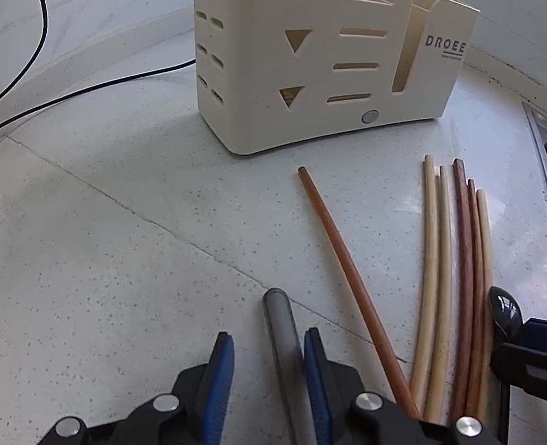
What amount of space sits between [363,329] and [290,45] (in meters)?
0.149

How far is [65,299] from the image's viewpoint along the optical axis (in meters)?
0.135

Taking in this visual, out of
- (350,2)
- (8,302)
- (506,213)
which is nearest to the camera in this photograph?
(8,302)

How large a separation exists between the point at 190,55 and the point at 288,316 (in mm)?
327

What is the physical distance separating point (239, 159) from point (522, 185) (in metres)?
0.248

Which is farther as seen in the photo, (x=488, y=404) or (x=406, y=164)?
(x=406, y=164)

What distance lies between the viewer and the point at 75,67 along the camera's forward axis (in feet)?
0.934

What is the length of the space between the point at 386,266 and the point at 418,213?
51mm

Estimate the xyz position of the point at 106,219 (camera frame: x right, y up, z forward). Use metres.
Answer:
(-0.095, 0.004, 0.170)

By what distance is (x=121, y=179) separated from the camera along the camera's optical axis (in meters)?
0.192

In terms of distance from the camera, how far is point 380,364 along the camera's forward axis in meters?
0.127

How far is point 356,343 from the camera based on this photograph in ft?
0.436

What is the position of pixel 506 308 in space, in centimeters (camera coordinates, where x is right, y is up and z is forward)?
(12.2, -4.0, 13.4)

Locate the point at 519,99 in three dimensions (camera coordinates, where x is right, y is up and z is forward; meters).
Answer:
(0.415, 0.227, 0.413)

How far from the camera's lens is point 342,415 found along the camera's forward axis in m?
0.070

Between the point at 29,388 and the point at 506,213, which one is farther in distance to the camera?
the point at 506,213

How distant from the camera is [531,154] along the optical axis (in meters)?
0.279

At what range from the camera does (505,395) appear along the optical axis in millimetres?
113

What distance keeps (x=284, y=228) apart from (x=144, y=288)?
0.255 feet

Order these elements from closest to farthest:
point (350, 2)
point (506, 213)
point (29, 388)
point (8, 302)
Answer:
point (29, 388)
point (8, 302)
point (350, 2)
point (506, 213)

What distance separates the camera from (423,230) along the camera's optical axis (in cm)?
18.1

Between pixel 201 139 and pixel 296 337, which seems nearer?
pixel 296 337

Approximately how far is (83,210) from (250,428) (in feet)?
0.500
